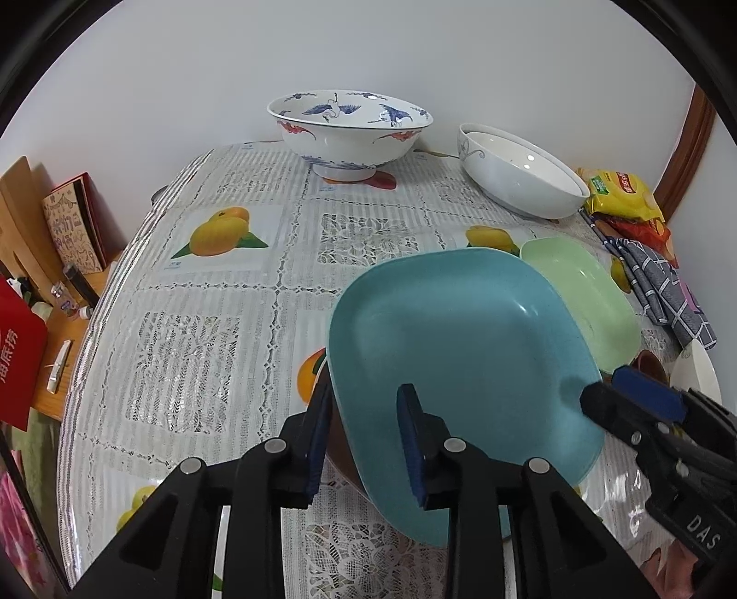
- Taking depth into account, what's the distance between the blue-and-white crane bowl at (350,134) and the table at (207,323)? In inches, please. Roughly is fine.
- From the blue-and-white crane bowl at (350,134) to the table at (207,323) it is 7 inches.
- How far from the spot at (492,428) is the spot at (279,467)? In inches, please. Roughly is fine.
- Measured point to point, the spot at (279,467) and the spot at (492,428) are 5 inches apart.
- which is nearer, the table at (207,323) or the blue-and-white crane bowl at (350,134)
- From the camera's viewpoint, the closer of the table at (207,323) and the blue-and-white crane bowl at (350,134) is the table.
